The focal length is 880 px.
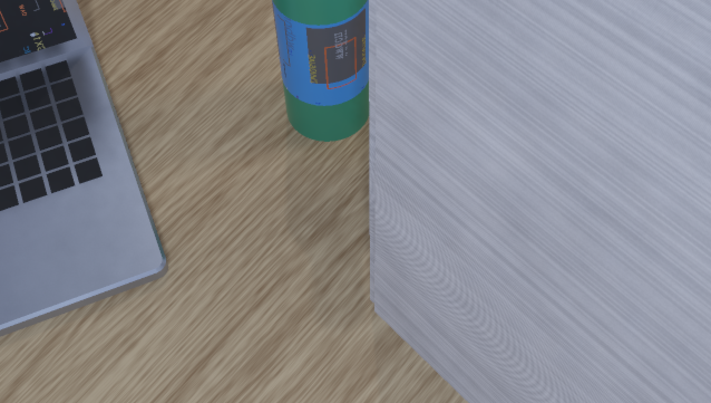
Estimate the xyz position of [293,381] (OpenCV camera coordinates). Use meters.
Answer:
(-0.036, 0.106, 0.516)

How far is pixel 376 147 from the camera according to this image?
15.51 inches

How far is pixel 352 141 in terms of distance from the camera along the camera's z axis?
1.997 feet

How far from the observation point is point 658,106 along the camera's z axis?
240 millimetres

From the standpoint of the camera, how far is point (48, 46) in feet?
2.074

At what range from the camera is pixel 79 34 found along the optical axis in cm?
63.6

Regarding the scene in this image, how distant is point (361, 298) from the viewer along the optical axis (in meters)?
0.544

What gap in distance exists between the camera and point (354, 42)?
53.6 cm

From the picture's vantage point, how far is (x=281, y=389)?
514 millimetres

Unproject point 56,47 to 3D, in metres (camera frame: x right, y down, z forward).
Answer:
(-0.220, -0.113, 0.636)

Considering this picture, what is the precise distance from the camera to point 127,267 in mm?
545

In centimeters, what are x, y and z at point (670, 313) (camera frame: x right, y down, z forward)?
(10.5, 3.7, 29.5)

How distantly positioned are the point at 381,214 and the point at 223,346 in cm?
15.4

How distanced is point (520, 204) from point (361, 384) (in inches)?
8.78
